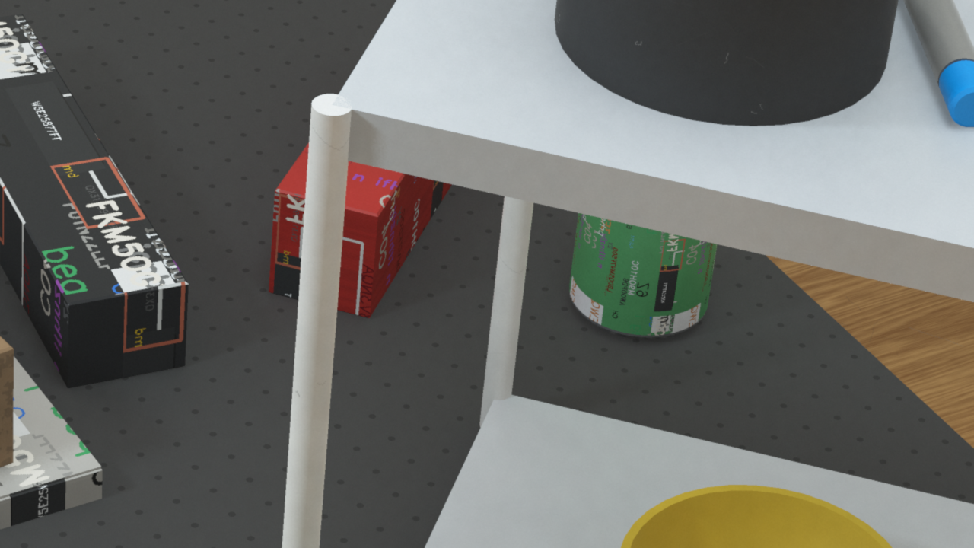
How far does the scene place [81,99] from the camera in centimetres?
131.9

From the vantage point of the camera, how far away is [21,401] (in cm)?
113.0

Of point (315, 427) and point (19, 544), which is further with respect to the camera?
point (19, 544)

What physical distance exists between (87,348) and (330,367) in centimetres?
31.9

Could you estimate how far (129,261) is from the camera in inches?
45.77

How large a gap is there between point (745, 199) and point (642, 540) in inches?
11.21

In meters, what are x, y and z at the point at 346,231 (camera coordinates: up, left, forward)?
(0.016, 0.052, 1.193)

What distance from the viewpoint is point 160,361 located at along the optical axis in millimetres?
1171

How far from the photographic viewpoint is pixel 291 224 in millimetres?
1199

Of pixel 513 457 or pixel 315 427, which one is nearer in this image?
pixel 315 427

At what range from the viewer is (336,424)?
115.7 cm

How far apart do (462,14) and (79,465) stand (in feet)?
1.041

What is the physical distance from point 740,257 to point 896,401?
102 millimetres

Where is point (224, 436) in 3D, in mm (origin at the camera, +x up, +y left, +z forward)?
(-58, 93, 1146)

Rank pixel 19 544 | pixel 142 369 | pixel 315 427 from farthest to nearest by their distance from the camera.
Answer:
1. pixel 142 369
2. pixel 19 544
3. pixel 315 427

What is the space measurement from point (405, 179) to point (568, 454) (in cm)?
14.1

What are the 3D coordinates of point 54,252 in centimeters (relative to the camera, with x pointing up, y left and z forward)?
(0.8, 15.6, 116.3)

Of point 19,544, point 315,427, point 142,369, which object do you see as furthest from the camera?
point 142,369

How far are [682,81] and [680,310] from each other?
0.403 metres

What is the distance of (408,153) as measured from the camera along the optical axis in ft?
2.652

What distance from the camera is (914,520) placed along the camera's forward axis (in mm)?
1116

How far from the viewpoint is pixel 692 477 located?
3.692 feet

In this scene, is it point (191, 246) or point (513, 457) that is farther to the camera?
point (191, 246)
